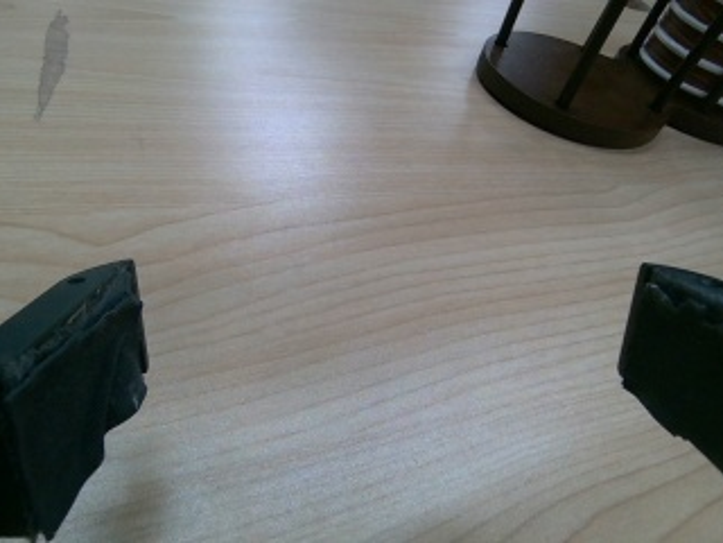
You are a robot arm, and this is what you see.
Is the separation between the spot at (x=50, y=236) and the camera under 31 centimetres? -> Yes.
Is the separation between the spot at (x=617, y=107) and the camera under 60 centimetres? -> Yes.
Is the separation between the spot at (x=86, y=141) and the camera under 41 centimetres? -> Yes.
